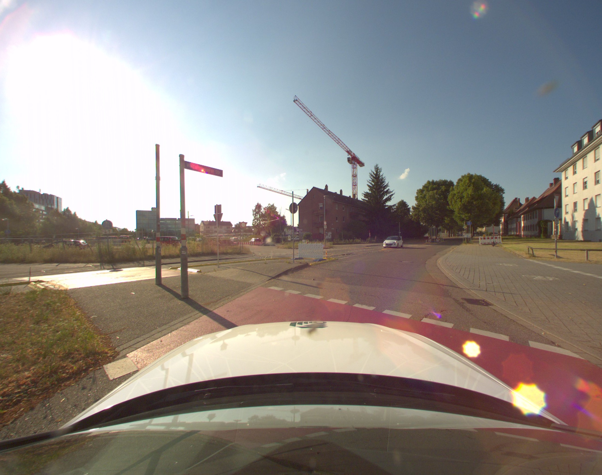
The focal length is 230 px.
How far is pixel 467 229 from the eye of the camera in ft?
120

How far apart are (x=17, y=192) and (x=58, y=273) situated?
61982 mm

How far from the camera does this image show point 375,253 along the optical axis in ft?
64.7

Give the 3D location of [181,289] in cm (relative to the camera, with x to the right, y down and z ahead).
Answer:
(-320, 136, 584)

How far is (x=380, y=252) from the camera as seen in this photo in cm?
2048

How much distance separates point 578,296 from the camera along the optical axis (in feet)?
17.7

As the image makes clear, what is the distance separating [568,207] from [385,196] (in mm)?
29730

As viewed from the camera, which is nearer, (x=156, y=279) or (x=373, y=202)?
(x=156, y=279)

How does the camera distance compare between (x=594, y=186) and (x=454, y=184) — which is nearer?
(x=594, y=186)

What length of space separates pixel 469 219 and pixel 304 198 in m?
33.1

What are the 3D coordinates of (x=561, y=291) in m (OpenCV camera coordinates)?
(6.69, 1.43, 5.89)

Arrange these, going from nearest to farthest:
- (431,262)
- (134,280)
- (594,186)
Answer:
(134,280)
(431,262)
(594,186)

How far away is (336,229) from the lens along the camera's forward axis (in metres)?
52.1

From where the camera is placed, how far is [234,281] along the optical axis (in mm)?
7551

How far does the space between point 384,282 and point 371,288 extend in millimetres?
1002

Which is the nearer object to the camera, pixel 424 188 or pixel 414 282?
pixel 414 282

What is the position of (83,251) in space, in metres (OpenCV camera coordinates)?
(-16.18, 1.15, 16.47)

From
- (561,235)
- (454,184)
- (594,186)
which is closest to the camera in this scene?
(594,186)

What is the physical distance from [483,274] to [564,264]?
6.19 meters

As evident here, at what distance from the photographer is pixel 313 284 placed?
23.3 feet

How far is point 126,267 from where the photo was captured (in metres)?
12.5

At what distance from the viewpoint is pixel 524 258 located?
43.7ft

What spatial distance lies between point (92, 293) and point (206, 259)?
31.6 ft
